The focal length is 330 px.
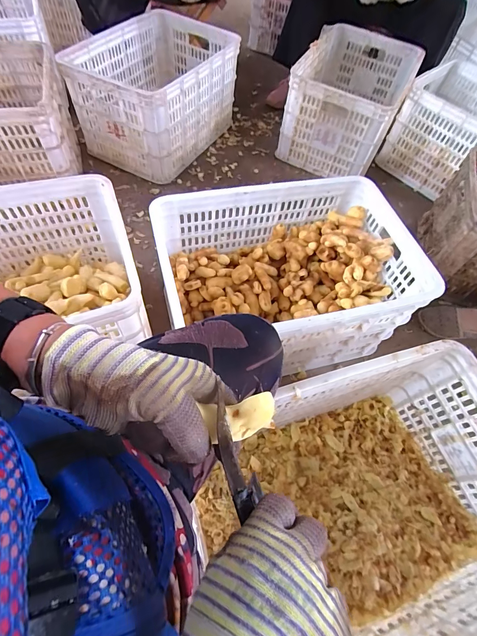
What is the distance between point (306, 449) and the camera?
2.272ft

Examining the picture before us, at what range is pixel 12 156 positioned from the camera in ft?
2.859

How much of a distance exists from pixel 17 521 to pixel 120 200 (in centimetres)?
105.9

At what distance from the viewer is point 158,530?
27.1 centimetres

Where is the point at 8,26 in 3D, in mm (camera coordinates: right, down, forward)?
(-732, -928, 1046)

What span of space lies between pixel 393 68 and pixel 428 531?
5.161 feet

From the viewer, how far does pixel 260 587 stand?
0.591ft

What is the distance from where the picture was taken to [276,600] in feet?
0.581

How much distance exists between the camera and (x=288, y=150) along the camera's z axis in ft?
4.026

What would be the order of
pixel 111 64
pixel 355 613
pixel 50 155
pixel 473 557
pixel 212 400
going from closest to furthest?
1. pixel 212 400
2. pixel 355 613
3. pixel 473 557
4. pixel 50 155
5. pixel 111 64

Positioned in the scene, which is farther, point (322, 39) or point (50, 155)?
point (322, 39)

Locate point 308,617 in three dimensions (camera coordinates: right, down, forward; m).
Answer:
(0.038, 0.164, 0.180)

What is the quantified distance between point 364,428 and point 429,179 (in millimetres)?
965

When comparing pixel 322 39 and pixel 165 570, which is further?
pixel 322 39

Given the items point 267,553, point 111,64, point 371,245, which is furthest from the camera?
point 111,64

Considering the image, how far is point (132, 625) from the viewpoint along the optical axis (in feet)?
0.635

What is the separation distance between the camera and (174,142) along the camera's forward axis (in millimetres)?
1056

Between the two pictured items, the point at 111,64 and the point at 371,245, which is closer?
the point at 371,245

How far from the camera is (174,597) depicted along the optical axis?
25.3 centimetres

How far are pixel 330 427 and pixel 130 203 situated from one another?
88.8 centimetres

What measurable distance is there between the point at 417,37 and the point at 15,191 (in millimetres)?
1456

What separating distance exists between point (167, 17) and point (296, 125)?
1.960 feet

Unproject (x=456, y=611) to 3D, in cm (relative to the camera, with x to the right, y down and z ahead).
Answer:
(29.4, 39.5, 44.3)
